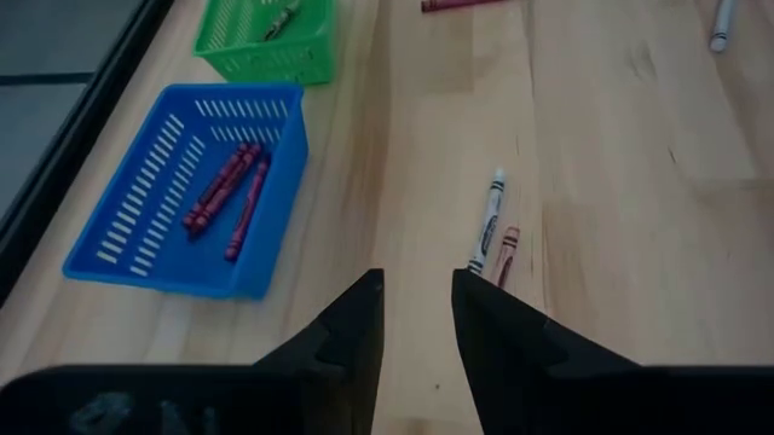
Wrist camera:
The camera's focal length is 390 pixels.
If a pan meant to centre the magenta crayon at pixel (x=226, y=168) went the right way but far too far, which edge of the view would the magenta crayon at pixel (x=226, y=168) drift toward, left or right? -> right
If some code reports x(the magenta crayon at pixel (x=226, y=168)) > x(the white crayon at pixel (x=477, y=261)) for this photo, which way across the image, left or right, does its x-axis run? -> left
